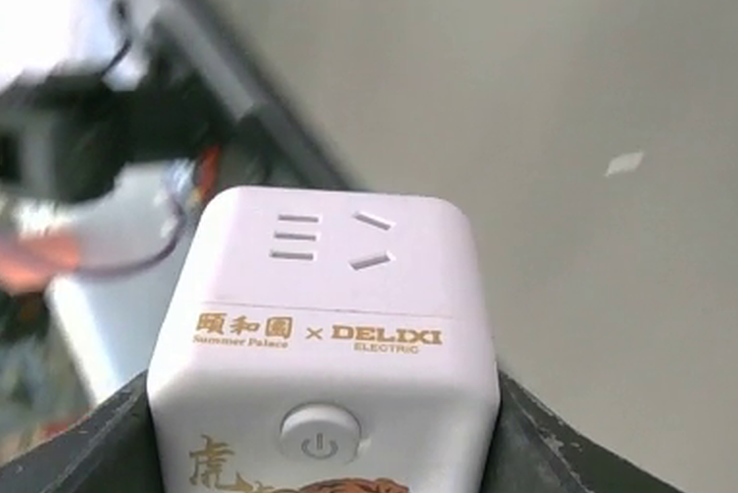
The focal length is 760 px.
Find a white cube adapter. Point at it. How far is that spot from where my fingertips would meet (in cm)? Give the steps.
Where the fingertips would meet: pixel (326, 386), depth ≈ 14.9 cm
White cube adapter: pixel (327, 391), depth ≈ 11.4 cm
Forward = object depth - fingertip depth = 11.4 - 14.9 = -3.5 cm
Right of the fingertips ≈ 0.1 cm
Down from the fingertips ≈ -0.4 cm
Distance = √(forward² + right² + down²) = √((-3.5)² + 0.1² + (-0.4)²) = 3.5 cm
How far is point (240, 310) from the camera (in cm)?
12.3
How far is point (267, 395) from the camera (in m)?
0.114
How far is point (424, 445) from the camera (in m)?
0.119
